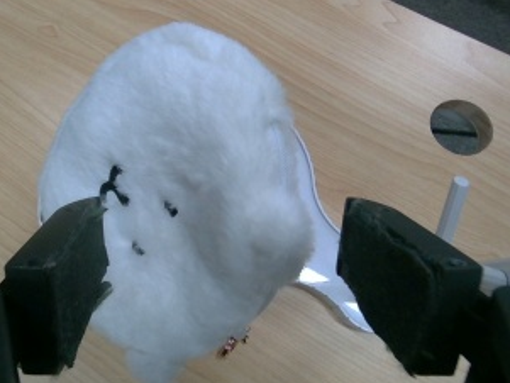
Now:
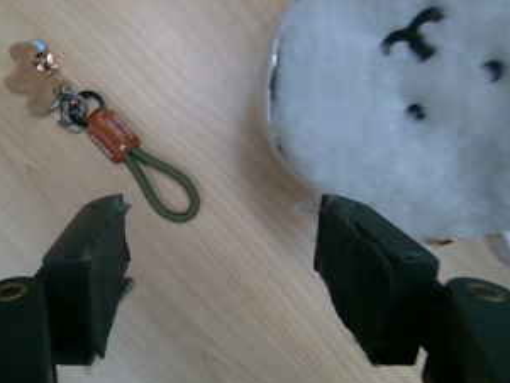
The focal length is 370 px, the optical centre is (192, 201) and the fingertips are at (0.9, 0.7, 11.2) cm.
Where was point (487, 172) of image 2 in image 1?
[188, 293]
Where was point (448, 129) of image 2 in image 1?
[159, 259]
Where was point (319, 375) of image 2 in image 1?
out of view
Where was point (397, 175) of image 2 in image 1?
[140, 305]
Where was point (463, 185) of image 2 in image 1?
[181, 307]
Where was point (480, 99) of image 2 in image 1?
[168, 232]
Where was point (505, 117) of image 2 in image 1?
[186, 245]
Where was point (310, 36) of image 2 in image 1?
[52, 196]
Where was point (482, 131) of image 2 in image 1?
[178, 258]
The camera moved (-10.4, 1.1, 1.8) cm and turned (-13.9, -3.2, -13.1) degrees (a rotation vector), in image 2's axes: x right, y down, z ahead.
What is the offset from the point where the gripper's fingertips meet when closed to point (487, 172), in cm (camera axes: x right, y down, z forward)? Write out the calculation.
Same point in image 1: (188, 293)
Lens distortion: small
Corrected for the turn = (188, 293) rotated by (13.9, 3.2, 13.1) degrees = (198, 201)
Parallax in x = 198 - 487 = -289 px
Pixels from centre = 198 - 192 = 6 px
Depth = (focal length * move right - pixels from centre * move ahead) / parallax = (370 * (-10.4) - 6 * 1.8) / (-289) = (-3848 - 10.8) / (-289) = -3858.8 / (-289) = 13.4 cm
Right of the camera = (x - centre x) * depth / focal length = (487 - 192) * 13.4 / 370 = 10.7 cm
Down from the camera = (y - centre y) * depth / focal length = (172 - 201) * 13.4 / 370 = -1.1 cm
Offset = (right, down, depth) - fingertips = (10.7, -1.1, 13.4) - (0.9, 0.7, 11.2) = (9.8, -1.8, 2.2) cm
Would the fingertips close on that exact spot? no
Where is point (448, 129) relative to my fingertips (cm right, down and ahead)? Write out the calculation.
Same point in image 1: (159, 259)
Lens distortion: small
Corrected for the turn = (159, 259) rotated by (13.9, 3.2, 13.1) degrees = (178, 163)
Parallax in x = 178 - 448 = -270 px
Pixels from centre = 178 - 192 = -14 px
Depth = (focal length * move right - pixels from centre * move ahead) / parallax = (370 * (-10.4) - (-14) * 1.8) / (-270) = (-3848 - (-25.2)) / (-270) = -3822.8 / (-270) = 14.2 cm
Right of the camera: about 10.0 cm
Down from the camera: about -2.8 cm
Offset = (right, down, depth) - fingertips = (10.0, -2.8, 14.2) - (0.9, 0.7, 11.2) = (9.1, -3.5, 3.0) cm
Would the fingertips close on that exact spot? no
